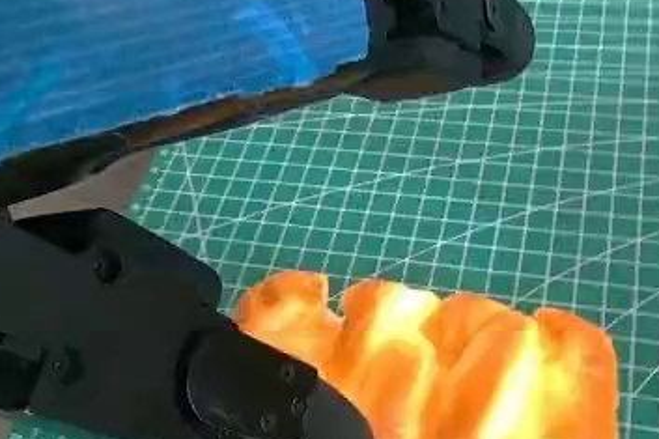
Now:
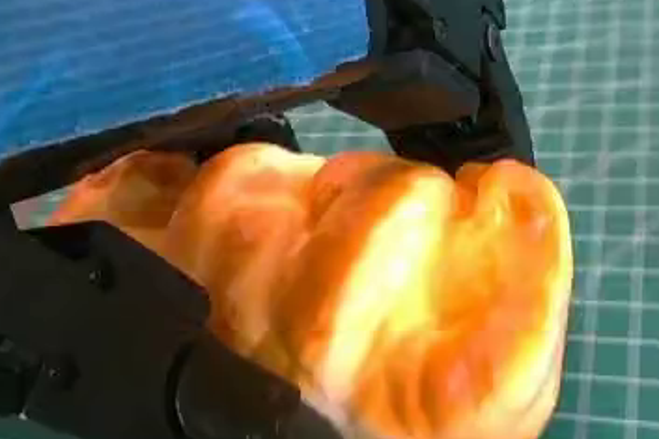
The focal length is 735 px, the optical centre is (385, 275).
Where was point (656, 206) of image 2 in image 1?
[613, 308]
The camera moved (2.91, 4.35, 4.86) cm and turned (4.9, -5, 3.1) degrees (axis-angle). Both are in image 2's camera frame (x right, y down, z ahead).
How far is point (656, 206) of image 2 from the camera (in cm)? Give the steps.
In image 1: (613, 308)
Lens distortion: small
Corrected for the turn = (613, 308) rotated by (-4.9, 5, -3.1) degrees = (691, 359)
Disparity in y = 359 - 206 = 153 px
Pixels from centre = 359 - 275 = 84 px
Depth = (focal length · move down - pixels from centre · move ahead) / disparity = (735 · 4.35 - 84 · 4.86) / 153 = (3197.25 - 408.24) / 153 = 2789.01 / 153 = 18.2 cm
